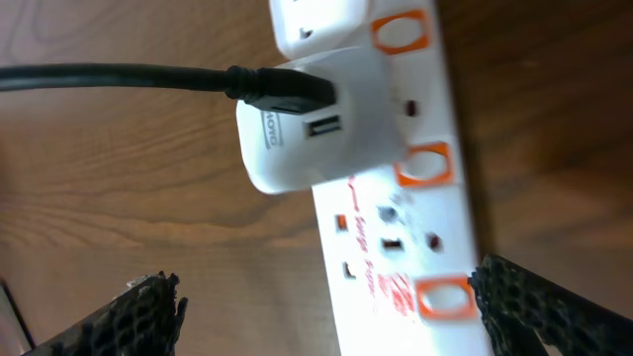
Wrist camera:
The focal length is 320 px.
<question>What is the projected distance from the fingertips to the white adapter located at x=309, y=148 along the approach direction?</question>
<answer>4.0 cm</answer>
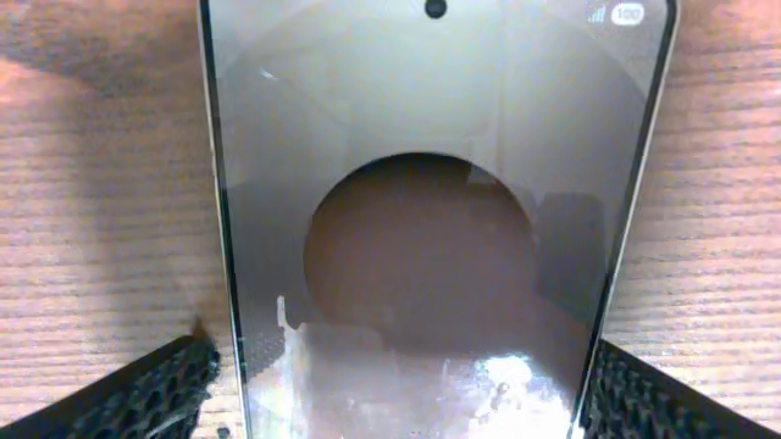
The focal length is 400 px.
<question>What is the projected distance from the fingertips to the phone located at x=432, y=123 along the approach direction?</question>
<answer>0.8 cm</answer>
